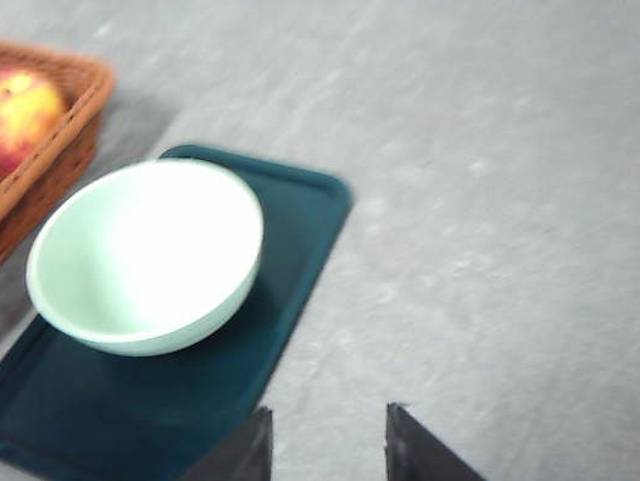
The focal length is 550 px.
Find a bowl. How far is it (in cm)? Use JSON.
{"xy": [144, 261], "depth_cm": 37.2}
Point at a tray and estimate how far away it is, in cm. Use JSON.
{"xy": [106, 426], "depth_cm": 32.4}
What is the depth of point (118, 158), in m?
0.46
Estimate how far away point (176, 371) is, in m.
0.34
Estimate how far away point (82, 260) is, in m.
0.35
